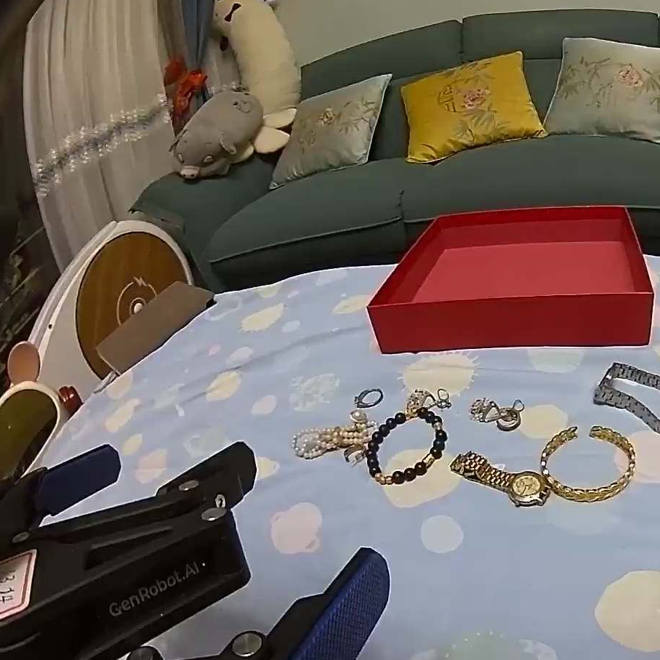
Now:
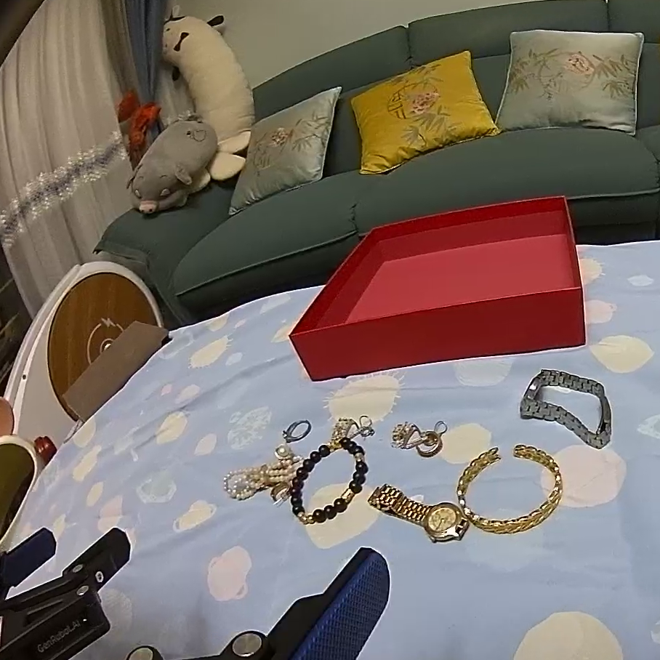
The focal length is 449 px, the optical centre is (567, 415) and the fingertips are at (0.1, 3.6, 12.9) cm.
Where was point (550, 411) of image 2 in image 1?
[621, 400]
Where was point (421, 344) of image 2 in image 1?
[493, 329]
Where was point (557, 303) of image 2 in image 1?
[626, 305]
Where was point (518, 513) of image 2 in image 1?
[597, 484]
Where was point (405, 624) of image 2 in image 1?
[489, 581]
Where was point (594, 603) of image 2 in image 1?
out of view
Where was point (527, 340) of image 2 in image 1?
[595, 335]
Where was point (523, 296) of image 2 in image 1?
[596, 295]
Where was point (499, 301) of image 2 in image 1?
[572, 297]
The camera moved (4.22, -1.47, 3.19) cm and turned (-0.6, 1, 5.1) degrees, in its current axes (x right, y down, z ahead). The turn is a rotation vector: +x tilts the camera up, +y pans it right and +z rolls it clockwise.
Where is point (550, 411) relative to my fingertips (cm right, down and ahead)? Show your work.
Same point in image 1: (621, 400)
Lens distortion: small
Without the rotation = (621, 400) rotated by (0.6, -1, -5.1) degrees = (611, 391)
Shift in x = 611 − 550 = 61 px
Pixels from centre = 611 − 567 = 44 px
Depth = (focal length × move right − pixels from centre × move ahead) ÷ shift = (449 × 4.22 − 44 × 3.19) ÷ 61 = (1894.78 − 140.36) ÷ 61 = 1754.42 ÷ 61 = 28.8 cm
Right of the camera = (x − centre x) × depth ÷ focal length = (550 − 567) × 28.8 ÷ 449 = -1.1 cm
Down from the camera = (y − centre y) × depth ÷ focal length = (411 − 415) × 28.8 ÷ 449 = -0.3 cm
Offset = (right, down, depth) − fingertips = (-1.1, -0.3, 28.8) − (0.1, 3.6, 12.9) = (-1.2, -3.9, 15.9) cm
Is that point where the fingertips would close? no
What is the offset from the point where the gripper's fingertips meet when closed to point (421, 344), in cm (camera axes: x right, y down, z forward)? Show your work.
Same point in image 1: (493, 329)
Lens distortion: too large to triangulate
Estimated depth ≈ 32.5 cm
Right of the camera ≈ -11.1 cm
Down from the camera ≈ -5.4 cm
Offset = (right, down, depth) − fingertips = (-11.1, -5.4, 32.5) − (0.1, 3.6, 12.9) = (-11.2, -9.0, 19.6) cm
Is that point where the fingertips would close? no
